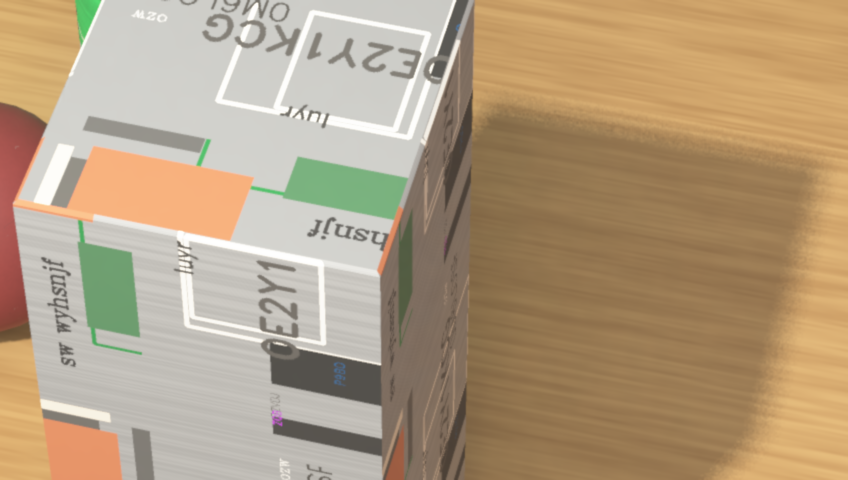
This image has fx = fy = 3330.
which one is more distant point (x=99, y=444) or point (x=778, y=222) point (x=778, y=222)
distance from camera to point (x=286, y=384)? 62.3 centimetres
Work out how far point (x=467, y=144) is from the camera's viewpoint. 66.3 centimetres
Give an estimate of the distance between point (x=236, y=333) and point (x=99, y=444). 5.4 centimetres
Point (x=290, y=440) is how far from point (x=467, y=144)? 7.2 centimetres
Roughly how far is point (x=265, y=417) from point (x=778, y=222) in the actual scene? 24.2 centimetres
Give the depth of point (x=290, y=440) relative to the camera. 63.7 centimetres
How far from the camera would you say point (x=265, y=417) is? 63.3 centimetres
